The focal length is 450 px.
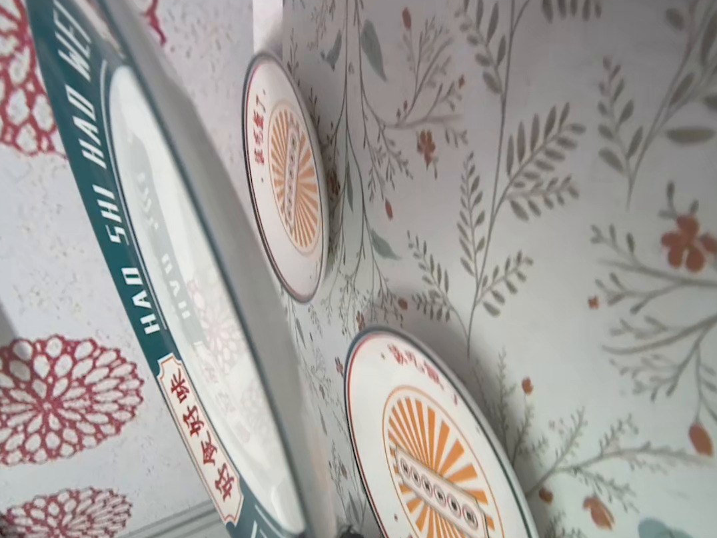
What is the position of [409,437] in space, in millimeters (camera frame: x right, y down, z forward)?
(31, 99, 275)

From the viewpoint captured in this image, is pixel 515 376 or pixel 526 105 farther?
pixel 515 376

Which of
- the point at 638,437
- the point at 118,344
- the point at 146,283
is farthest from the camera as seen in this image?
the point at 118,344

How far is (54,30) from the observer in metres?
0.13

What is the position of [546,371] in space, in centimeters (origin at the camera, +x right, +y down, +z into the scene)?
(7.1, 3.7, 17.2)

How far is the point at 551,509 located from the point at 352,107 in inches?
8.49

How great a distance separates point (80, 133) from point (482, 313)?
17.2 centimetres

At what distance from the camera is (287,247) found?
16.13 inches

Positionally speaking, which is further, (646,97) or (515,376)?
(515,376)

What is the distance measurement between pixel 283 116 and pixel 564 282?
0.26m

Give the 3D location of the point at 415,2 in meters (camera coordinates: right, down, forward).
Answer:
(0.023, -0.104, 0.199)

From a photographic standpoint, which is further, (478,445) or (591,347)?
(478,445)

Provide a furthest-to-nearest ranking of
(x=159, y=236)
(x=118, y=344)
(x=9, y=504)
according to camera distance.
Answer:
(x=9, y=504) → (x=118, y=344) → (x=159, y=236)

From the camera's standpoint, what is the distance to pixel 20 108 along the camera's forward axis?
329mm

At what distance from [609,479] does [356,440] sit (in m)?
0.20

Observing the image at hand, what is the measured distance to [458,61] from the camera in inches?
7.23

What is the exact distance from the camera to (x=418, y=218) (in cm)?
22.8

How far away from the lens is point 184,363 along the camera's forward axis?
0.633ft

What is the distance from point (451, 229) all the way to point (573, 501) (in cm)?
11.4

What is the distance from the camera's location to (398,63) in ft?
0.72

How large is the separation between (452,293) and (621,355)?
8.2 centimetres

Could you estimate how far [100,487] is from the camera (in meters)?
0.61

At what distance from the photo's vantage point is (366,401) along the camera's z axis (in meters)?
0.31
